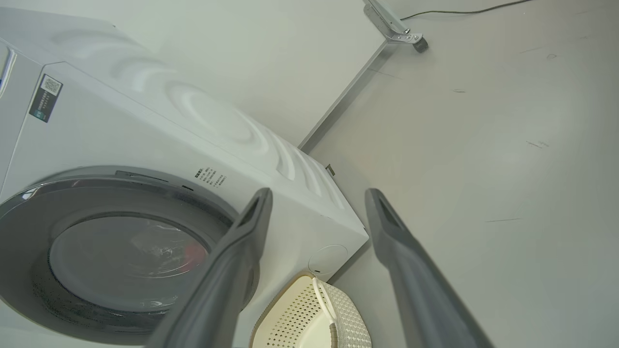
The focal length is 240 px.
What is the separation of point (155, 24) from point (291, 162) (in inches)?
24.82

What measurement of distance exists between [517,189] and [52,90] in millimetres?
754

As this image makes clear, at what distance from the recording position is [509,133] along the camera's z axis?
1.555 feet

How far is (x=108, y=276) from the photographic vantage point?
52.5 centimetres

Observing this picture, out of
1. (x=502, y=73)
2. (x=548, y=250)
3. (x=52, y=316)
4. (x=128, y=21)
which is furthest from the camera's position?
(x=128, y=21)

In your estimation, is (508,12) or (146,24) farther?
(146,24)

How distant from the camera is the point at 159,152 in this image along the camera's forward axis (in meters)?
0.383

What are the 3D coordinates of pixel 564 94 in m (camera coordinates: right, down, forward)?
(0.484, -0.184, 0.421)

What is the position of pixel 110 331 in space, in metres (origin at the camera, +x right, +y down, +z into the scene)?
(-0.449, 0.319, 0.510)

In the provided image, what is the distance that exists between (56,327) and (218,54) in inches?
34.56

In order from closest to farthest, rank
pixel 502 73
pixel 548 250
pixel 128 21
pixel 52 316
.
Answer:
pixel 548 250 → pixel 52 316 → pixel 502 73 → pixel 128 21

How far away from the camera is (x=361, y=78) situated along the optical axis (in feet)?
3.681

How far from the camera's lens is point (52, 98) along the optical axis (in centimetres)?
31.1

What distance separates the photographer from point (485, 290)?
38.8 cm

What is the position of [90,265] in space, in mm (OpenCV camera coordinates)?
(-473, 160, 491)

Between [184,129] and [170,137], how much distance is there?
4.0cm

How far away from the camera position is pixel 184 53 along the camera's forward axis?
2.631 feet

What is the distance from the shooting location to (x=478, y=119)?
545 mm

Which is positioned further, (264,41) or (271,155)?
(264,41)

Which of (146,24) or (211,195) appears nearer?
(211,195)

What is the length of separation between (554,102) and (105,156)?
812mm

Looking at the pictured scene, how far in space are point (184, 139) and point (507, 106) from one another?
0.657 m

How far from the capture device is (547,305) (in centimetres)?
31.8
